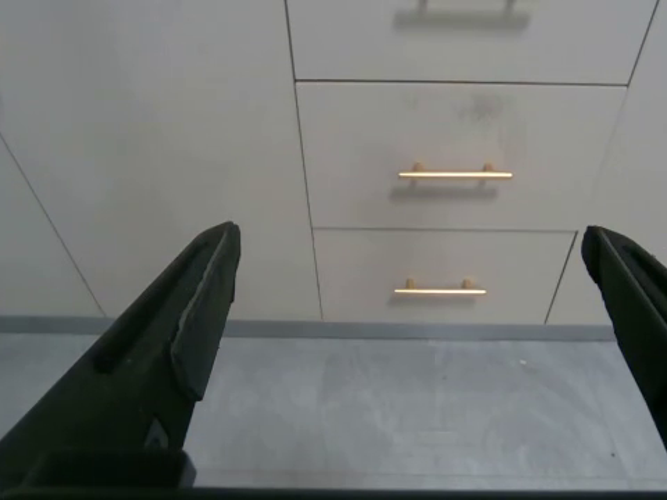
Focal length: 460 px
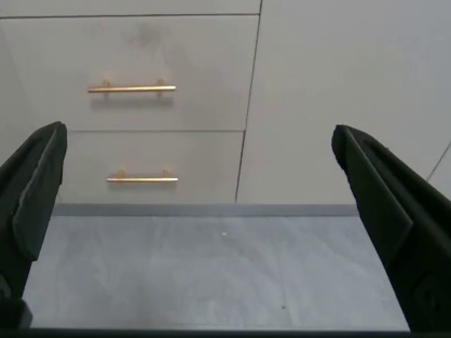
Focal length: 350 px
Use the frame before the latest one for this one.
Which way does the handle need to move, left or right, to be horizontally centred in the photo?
left
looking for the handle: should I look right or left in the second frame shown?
left
